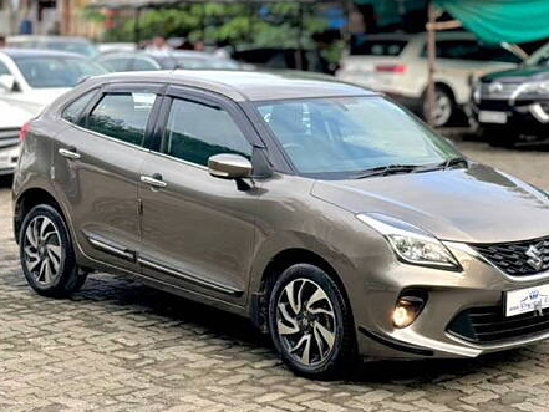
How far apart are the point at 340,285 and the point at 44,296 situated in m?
2.81

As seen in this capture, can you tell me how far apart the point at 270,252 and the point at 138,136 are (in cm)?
148

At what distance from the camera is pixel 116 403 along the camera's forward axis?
18.2 feet

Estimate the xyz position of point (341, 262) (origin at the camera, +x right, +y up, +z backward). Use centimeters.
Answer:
(32, -27, -556)

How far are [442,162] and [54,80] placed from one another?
950cm

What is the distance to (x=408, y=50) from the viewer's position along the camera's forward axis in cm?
2075

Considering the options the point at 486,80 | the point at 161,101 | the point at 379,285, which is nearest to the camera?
the point at 379,285

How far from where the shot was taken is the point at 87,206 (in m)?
7.20

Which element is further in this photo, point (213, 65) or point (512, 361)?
point (213, 65)

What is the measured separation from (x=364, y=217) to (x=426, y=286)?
467mm

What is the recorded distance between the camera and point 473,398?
558cm

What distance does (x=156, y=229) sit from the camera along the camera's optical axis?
22.0 feet

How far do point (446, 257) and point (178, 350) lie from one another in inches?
69.9

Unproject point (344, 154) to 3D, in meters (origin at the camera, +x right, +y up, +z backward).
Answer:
(0.39, 0.28, -6.37)

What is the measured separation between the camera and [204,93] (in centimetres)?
672

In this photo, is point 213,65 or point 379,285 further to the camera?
point 213,65

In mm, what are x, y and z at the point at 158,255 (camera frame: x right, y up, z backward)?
(-669, -288, -6695)

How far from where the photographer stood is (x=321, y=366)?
226 inches

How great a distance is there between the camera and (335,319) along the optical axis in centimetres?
565

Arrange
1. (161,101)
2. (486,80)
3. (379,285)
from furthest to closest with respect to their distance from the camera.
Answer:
(486,80)
(161,101)
(379,285)

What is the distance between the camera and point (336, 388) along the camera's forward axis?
5.70 metres

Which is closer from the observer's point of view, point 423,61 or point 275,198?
point 275,198

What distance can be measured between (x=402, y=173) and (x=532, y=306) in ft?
3.49
